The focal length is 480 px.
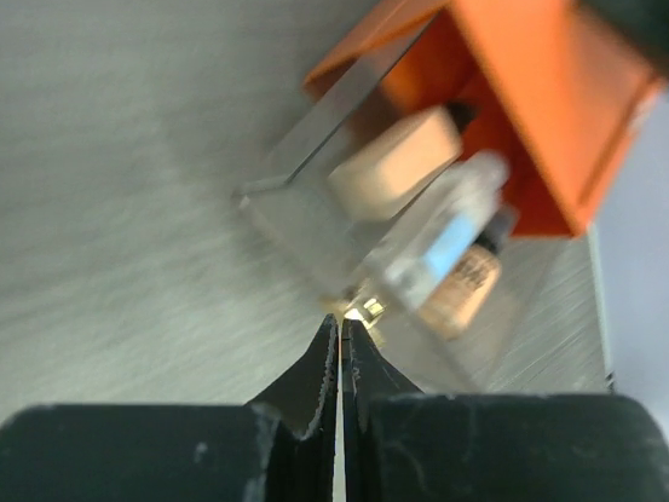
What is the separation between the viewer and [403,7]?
0.916 ft

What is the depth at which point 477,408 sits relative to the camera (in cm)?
3.4

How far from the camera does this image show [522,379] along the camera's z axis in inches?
19.57

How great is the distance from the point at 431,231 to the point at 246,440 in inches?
9.30

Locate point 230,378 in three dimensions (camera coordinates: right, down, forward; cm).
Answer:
(-7.0, 8.5, 31.8)

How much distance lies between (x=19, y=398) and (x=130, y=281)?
3.22 inches

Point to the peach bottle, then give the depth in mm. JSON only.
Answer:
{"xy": [392, 167], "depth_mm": 253}

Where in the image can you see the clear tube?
(444, 235)

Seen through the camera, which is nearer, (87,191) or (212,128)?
(87,191)

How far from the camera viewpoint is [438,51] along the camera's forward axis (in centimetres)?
29.4

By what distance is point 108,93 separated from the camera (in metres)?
0.276

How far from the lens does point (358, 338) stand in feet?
0.406

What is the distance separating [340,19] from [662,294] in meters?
0.540

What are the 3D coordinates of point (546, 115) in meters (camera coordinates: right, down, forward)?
(0.120, -0.077, 0.265)

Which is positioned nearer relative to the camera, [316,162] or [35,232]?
[35,232]

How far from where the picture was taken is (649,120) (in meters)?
0.551

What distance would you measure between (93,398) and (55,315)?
2.07 inches

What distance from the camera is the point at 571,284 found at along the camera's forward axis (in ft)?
1.800

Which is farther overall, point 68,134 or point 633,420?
point 68,134
